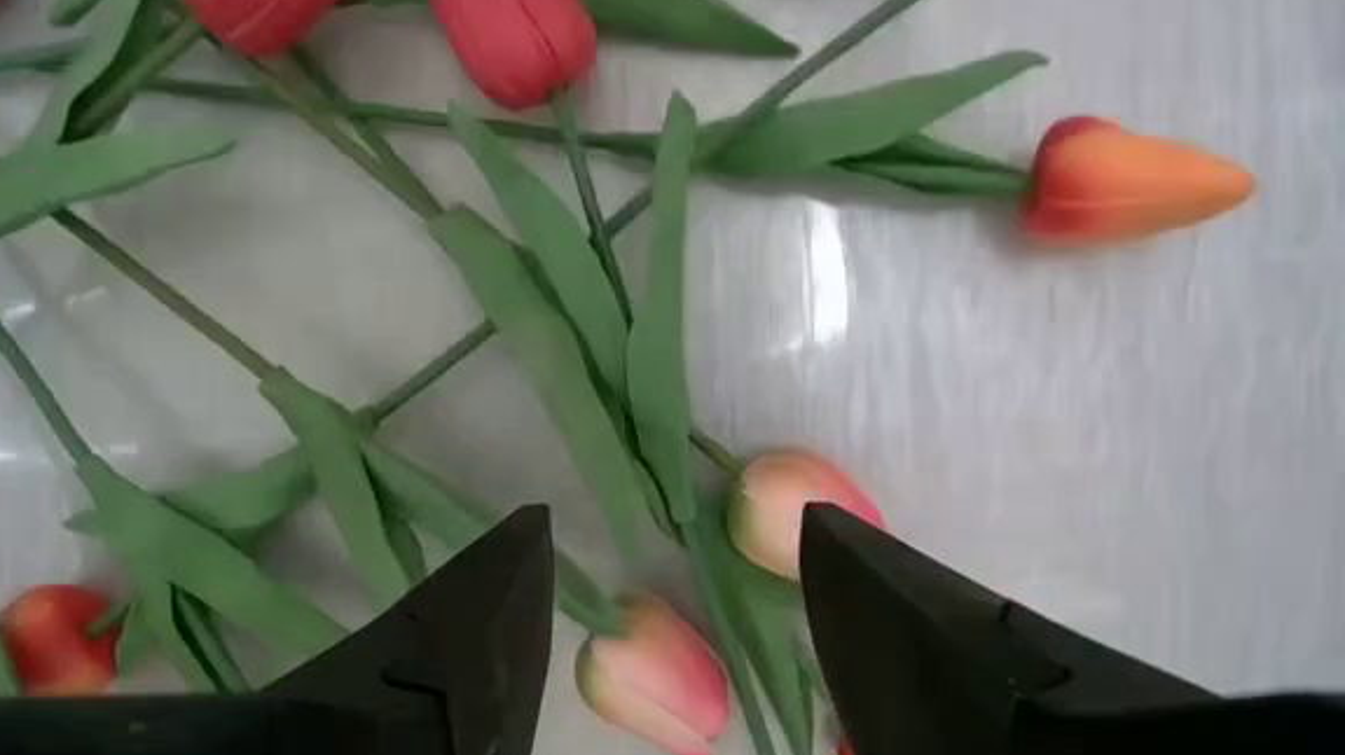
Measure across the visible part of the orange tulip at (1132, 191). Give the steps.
Real span ≈ 4.5 cm
Opposite edges: (1035, 171), (1225, 211)
Span in the image = √((1225 - 1035)² + (211 - 171)²) = 194 px
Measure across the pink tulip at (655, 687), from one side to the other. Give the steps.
Real span ≈ 3.3 cm
Opposite edges: (632, 731), (689, 624)
Span in the image = √((689 - 632)² + (731 - 624)²) = 121 px
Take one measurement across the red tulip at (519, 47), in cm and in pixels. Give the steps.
Real span ≈ 3.6 cm
Opposite edges: (452, 47), (595, 47)
Span in the image = 595 - 452 = 143 px
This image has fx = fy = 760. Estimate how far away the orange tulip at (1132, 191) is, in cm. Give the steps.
Depth = focal length · real span / span in the image = 760 · 4.5 / 194 = 17.6 cm
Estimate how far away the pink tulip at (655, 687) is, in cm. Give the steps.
Depth = focal length · real span / span in the image = 760 · 3.3 / 121 = 20.7 cm
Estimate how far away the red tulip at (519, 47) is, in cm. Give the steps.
Depth = focal length · real span / span in the image = 760 · 3.6 / 143 = 19.1 cm
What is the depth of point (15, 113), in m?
0.238
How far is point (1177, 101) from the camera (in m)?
0.204
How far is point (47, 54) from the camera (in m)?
0.233
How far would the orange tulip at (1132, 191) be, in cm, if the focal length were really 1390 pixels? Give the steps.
Depth = focal length · real span / span in the image = 1390 · 4.5 / 194 = 32.2 cm
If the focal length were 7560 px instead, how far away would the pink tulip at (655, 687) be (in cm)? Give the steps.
Depth = focal length · real span / span in the image = 7560 · 3.3 / 121 = 206.2 cm
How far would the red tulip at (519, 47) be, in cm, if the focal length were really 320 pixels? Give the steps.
Depth = focal length · real span / span in the image = 320 · 3.6 / 143 = 8.1 cm
